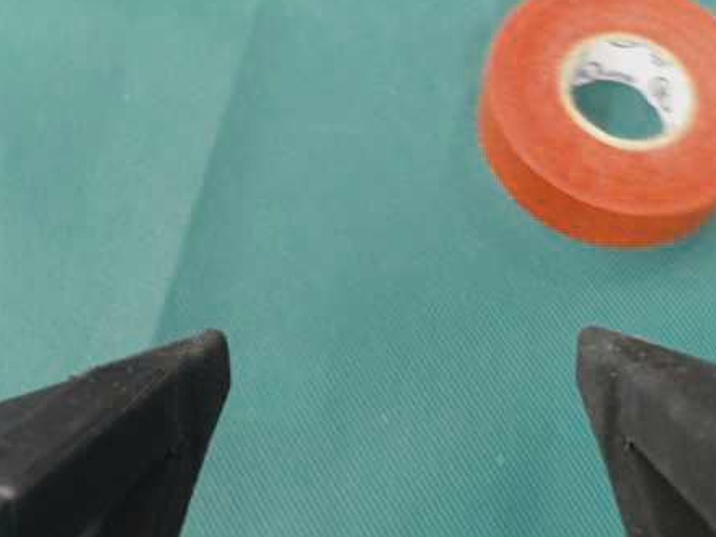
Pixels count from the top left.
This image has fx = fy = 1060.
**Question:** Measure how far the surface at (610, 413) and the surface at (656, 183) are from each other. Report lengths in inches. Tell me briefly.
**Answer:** My estimate is 5.4 in.

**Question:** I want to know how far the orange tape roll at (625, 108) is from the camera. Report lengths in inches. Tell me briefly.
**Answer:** Somewhere near 11.7 in.

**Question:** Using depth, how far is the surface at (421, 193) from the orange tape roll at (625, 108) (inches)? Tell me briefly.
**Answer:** Around 2.6 in, point to point.

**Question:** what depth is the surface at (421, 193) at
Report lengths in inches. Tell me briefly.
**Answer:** 11.1 in, roughly.

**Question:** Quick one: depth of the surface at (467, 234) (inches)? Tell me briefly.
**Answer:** Looks like 10.9 in.

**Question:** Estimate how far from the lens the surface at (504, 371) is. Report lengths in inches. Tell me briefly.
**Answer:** Maybe 10.3 in.

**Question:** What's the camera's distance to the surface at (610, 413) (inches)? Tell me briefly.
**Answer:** It's 5.5 in away.

